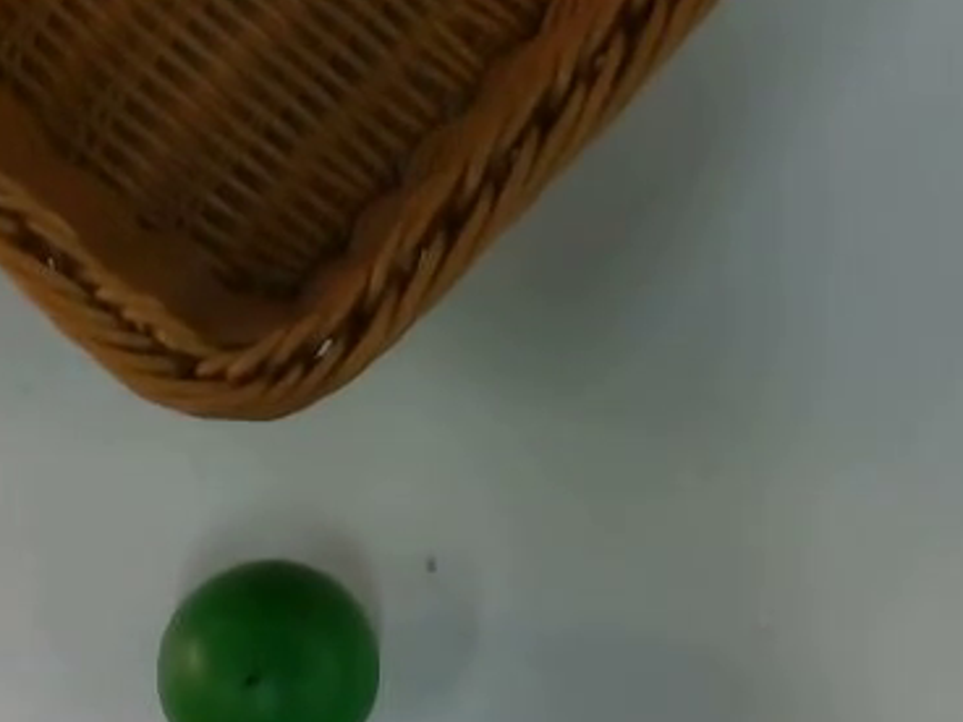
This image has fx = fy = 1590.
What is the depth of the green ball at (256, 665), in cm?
30.8
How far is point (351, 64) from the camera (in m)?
0.345
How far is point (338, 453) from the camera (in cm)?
34.6
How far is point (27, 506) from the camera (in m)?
0.346
